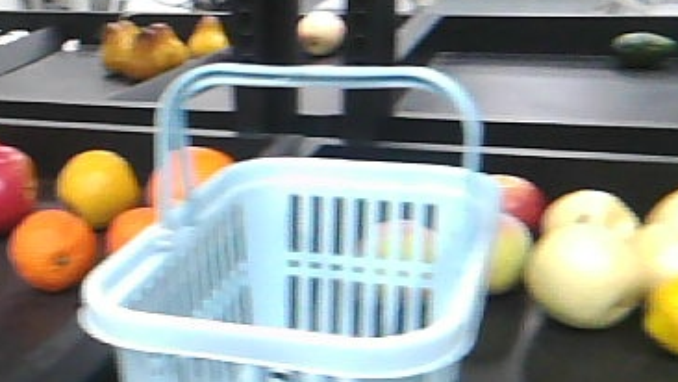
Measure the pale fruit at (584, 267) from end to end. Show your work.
Real span: about 8.0 cm
Edges: (584, 225), (584, 327)
Span in the image = 327 - 225 = 102 px
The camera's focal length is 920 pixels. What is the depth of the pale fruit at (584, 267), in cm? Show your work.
Distance = focal length * real span / span in the image = 920 * 8.0 / 102 = 72.2 cm
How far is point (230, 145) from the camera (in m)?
1.06
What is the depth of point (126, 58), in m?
1.63
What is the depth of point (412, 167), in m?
0.65
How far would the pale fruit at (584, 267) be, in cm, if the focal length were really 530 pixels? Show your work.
Distance = focal length * real span / span in the image = 530 * 8.0 / 102 = 41.6 cm
